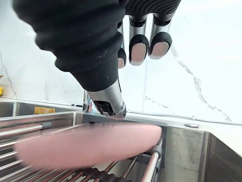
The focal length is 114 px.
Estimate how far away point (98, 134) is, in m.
0.127
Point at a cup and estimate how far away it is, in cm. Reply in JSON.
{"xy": [87, 146], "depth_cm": 12.0}
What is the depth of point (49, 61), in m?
0.656
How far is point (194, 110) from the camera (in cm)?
37.8
